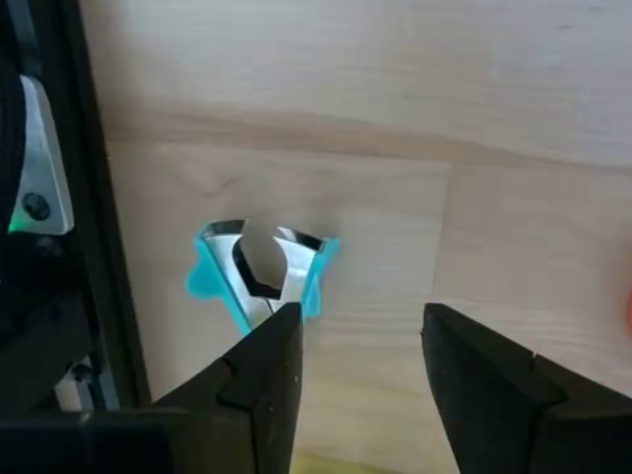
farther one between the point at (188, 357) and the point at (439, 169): The point at (188, 357)
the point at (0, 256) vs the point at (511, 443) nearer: The point at (511, 443)
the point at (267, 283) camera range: 6 inches
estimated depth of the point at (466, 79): 5 inches
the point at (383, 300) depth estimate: 6 inches
